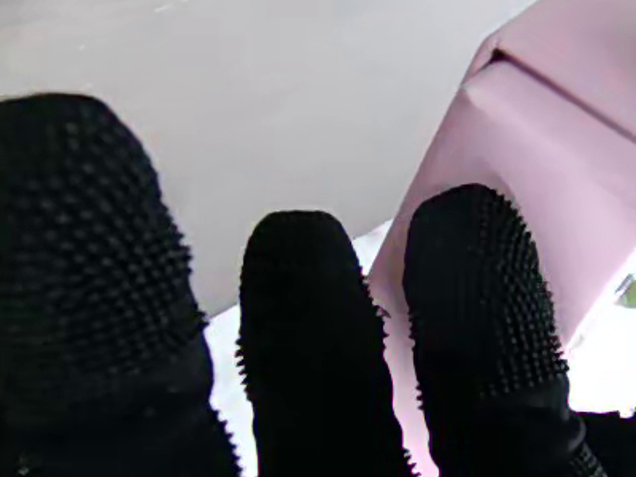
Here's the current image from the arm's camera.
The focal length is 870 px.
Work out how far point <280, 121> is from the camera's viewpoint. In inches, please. 15.9
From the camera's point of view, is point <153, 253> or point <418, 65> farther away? point <418, 65>
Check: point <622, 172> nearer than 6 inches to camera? Yes.
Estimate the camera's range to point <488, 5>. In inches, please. 18.9
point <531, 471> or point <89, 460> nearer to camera point <89, 460>
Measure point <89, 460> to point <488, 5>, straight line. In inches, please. 17.4
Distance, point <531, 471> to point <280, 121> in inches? 12.2
